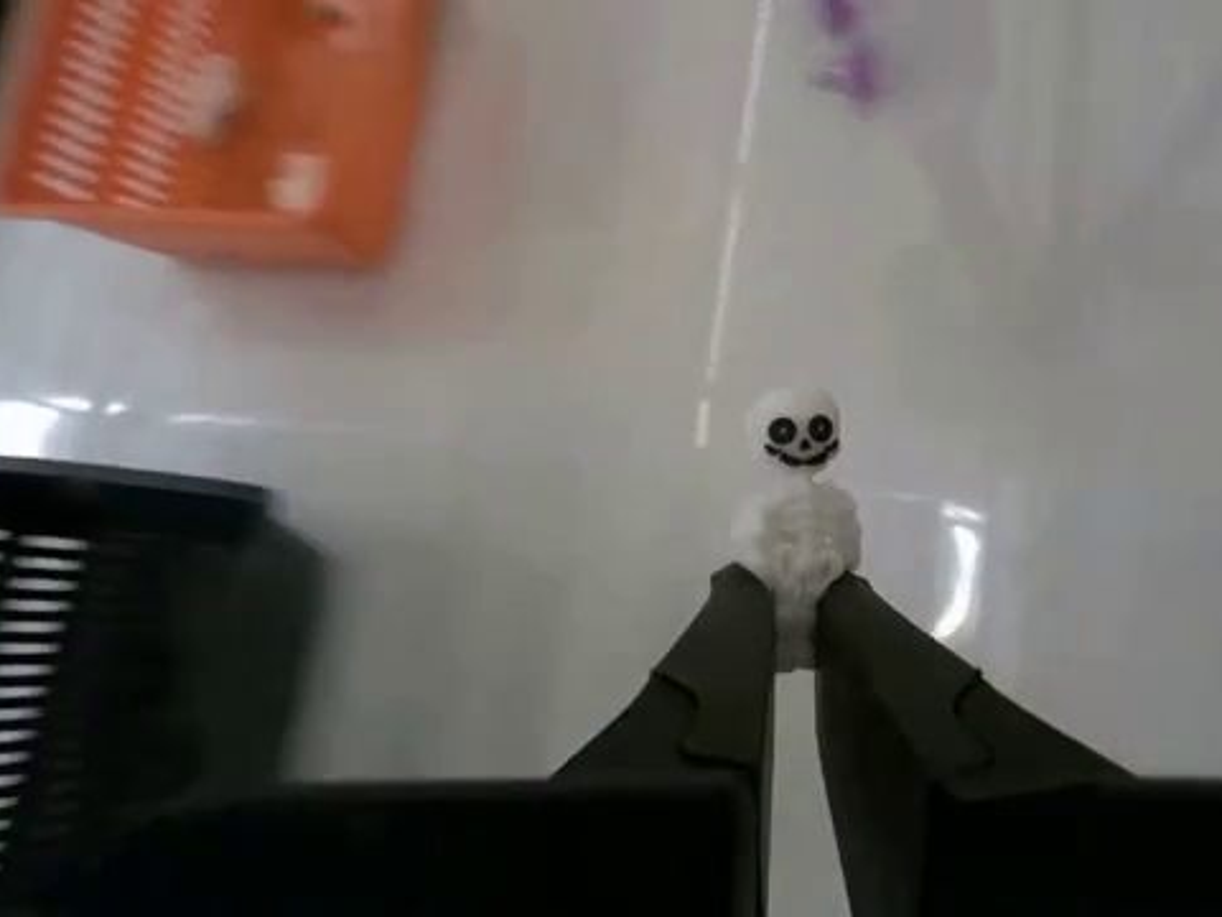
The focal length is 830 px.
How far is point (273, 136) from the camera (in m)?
0.308
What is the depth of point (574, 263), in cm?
28.9
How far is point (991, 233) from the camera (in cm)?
27.5
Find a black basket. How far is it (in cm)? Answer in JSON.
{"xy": [113, 587], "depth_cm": 27.7}
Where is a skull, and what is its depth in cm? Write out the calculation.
Pixel: (793, 421)
Endpoints: (747, 431), (838, 431)
Apparent span = 838 - 747 = 91 px
Real span: about 1.1 cm
Distance from the camera = focal length * real span / apparent span = 830 * 1.1 / 91 = 10.0 cm
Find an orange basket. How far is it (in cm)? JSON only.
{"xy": [278, 189], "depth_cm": 30.2}
